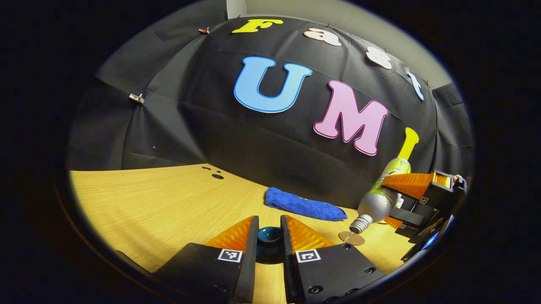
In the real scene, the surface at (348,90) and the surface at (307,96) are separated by 0.227 meters, point to point.
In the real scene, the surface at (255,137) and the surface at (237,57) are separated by 0.527 meters, point to point.
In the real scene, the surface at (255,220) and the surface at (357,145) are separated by 0.591 meters, point to point.
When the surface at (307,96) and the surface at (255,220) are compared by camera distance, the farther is the surface at (307,96).
